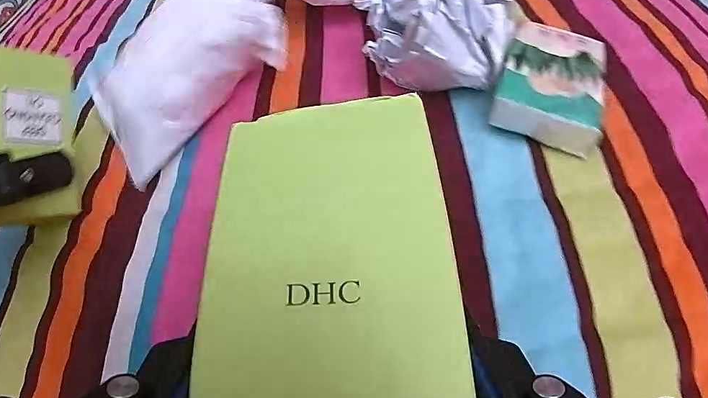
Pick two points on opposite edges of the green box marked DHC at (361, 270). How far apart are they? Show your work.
Actual size ≈ 5.5 cm
Opposite edges: (200, 293), (454, 257)
Apparent size = √((454 - 200)² + (293 - 257)²) = 257 px
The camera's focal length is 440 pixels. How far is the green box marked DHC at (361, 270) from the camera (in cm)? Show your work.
Distance = focal length · actual size / apparent size = 440 · 5.5 / 257 = 9.4 cm
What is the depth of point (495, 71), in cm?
19.6
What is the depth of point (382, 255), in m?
0.092
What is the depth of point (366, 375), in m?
0.077
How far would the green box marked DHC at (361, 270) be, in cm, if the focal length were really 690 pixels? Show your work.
Distance = focal length · actual size / apparent size = 690 · 5.5 / 257 = 14.8 cm
